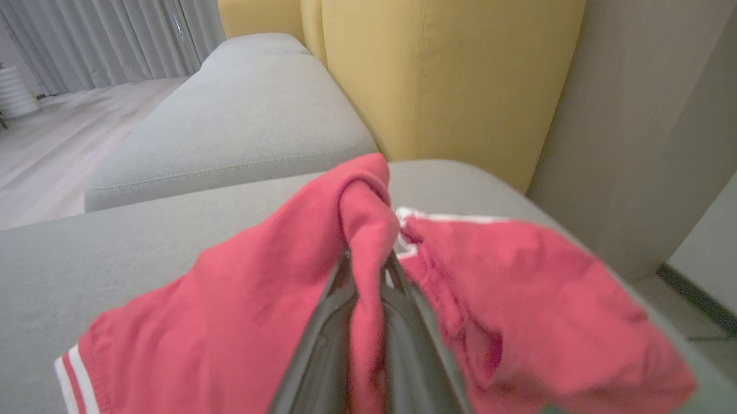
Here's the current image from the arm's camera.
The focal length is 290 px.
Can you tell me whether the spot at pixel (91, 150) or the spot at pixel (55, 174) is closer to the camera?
spot at pixel (55, 174)

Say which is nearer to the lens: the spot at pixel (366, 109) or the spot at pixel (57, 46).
spot at pixel (366, 109)

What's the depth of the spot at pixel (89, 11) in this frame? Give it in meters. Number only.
2.58

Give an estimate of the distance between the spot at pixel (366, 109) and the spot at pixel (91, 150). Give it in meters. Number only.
1.68

